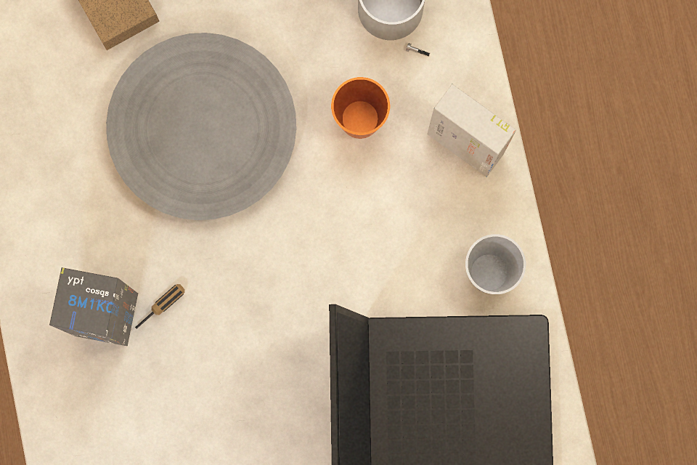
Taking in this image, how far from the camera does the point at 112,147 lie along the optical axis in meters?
2.241

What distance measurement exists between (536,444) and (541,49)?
120.2 centimetres

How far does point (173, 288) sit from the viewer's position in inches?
87.67

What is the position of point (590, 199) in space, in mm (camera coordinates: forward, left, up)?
(3195, -448, 61)

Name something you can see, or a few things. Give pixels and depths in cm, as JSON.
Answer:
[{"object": "cup", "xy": [360, 107], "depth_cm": 226.7}, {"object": "screwdriver", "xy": [165, 301], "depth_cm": 222.3}]

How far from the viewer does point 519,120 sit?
3214 millimetres

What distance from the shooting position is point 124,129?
88.66 inches

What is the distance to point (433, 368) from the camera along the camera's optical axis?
2.215 metres

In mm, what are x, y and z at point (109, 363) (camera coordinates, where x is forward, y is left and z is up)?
(2228, 309, -169)

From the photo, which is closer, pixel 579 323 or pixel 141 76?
pixel 141 76

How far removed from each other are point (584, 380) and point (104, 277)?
1340 mm

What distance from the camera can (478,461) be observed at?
2201 millimetres

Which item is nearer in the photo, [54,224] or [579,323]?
[54,224]

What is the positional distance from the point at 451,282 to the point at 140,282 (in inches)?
15.94

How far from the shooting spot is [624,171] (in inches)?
126.05

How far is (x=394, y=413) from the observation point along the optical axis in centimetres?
220.8

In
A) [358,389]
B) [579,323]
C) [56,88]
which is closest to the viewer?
[358,389]

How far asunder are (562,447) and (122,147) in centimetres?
68.9
